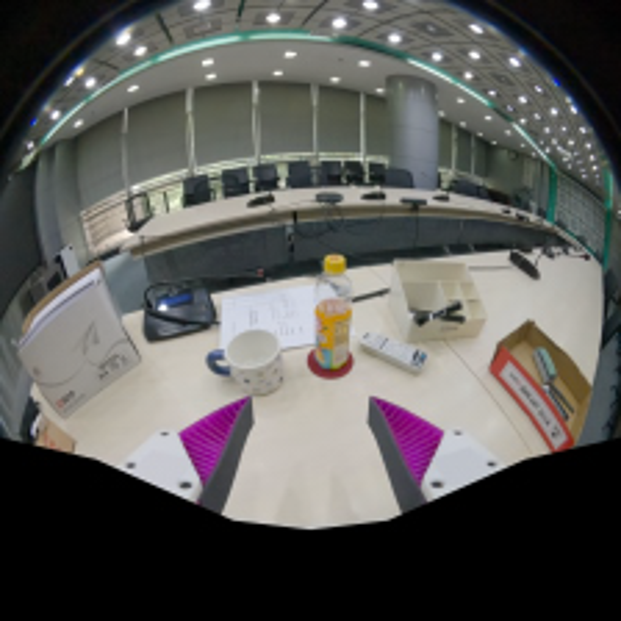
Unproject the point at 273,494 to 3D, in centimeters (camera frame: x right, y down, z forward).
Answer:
(-5.3, 25.8, 26.0)

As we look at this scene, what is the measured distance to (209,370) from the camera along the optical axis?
1.473 feet

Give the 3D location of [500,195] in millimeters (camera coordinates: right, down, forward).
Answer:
(7327, -4420, 6268)

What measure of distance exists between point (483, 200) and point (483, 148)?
772.7cm

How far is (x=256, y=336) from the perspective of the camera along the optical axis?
1.407 ft

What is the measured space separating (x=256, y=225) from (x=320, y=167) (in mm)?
3952

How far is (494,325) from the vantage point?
52.4 centimetres

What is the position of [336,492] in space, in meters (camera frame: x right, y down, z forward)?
(0.036, 0.253, 0.263)

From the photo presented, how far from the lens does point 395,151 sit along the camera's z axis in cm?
358.5

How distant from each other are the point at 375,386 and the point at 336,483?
0.191 metres

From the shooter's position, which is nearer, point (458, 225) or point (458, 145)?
point (458, 225)

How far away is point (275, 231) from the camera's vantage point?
1.885 meters

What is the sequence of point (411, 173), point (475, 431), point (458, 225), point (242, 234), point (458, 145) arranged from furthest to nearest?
point (458, 145) → point (411, 173) → point (458, 225) → point (242, 234) → point (475, 431)

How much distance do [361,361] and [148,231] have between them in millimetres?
1852

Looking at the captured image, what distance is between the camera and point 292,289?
25.64 inches

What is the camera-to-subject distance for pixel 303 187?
4335mm

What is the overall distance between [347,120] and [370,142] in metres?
0.883

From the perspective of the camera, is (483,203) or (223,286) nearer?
(223,286)

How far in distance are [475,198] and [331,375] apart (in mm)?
4068

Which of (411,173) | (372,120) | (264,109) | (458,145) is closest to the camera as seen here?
(411,173)

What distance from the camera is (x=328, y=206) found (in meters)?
1.603

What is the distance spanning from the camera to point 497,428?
29.6 centimetres

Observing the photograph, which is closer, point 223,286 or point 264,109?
point 223,286
